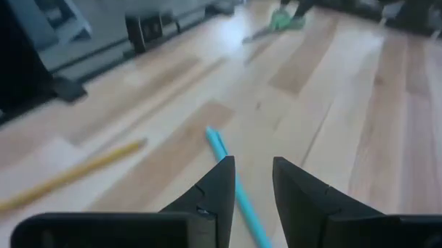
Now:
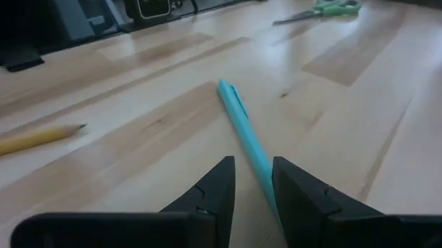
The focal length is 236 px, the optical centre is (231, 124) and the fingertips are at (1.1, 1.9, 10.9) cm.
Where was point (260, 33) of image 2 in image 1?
[234, 52]
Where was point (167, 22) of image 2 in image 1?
[160, 46]
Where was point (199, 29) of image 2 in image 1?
[187, 51]
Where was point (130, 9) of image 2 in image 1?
[131, 35]
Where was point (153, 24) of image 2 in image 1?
[150, 48]
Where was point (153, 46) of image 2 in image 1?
[159, 72]
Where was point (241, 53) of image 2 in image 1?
[224, 72]
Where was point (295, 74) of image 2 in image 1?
[264, 87]
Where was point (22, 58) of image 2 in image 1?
[67, 89]
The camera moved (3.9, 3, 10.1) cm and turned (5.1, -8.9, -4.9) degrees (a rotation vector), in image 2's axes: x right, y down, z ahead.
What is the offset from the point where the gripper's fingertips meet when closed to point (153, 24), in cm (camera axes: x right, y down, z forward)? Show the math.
Same point in image 1: (150, 48)
Lens distortion: small
Without the rotation = (150, 48) rotated by (-5.1, 8.9, 4.9) degrees = (196, 68)
Parallax in y = 68 − 24 = 44 px
Pixels from centre = 68 − 124 = -56 px
Depth = (focal length × move down − pixels from centre × move ahead) / parallax = (236 × 3 − (-56) × 10.1) / 44 = (708 − (-565.6)) / 44 = 1273.6 / 44 = 28.9 cm
Right of the camera ≈ -9.5 cm
Down from the camera ≈ -12.4 cm
Offset = (right, down, depth) − fingertips = (-9.5, -12.4, 28.9) − (1.1, 1.9, 10.9) = (-10.6, -14.3, 18.0) cm
Between the fingers? no
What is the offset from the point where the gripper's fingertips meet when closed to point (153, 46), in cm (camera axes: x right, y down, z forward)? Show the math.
Same point in image 1: (159, 72)
Lens distortion: small
Without the rotation = (159, 72) rotated by (-5.1, 8.9, 4.9) degrees = (202, 91)
Parallax in x = 202 − 153 = 49 px
Pixels from centre = 202 − 231 = -29 px
Depth = (focal length × move right − pixels from centre × move ahead) / parallax = (236 × 3.9 − (-29) × 10.1) / 49 = (920.4 − (-292.9)) / 49 = 1213.3 / 49 = 24.8 cm
Right of the camera = (x − centre x) × depth / focal length = (153 − 231) × 24.8 / 236 = -8.2 cm
Down from the camera = (y − centre y) × depth / focal length = (46 − 124) × 24.8 / 236 = -8.2 cm
Offset = (right, down, depth) − fingertips = (-8.2, -8.2, 24.8) − (1.1, 1.9, 10.9) = (-9.3, -10.1, 13.9) cm
Between the fingers? no
